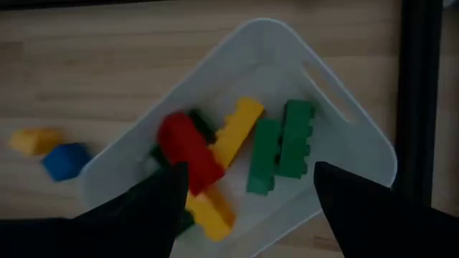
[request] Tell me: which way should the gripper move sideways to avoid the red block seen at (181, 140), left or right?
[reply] right
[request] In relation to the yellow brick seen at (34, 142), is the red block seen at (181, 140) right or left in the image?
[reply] right
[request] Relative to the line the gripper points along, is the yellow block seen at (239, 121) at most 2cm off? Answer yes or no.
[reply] yes
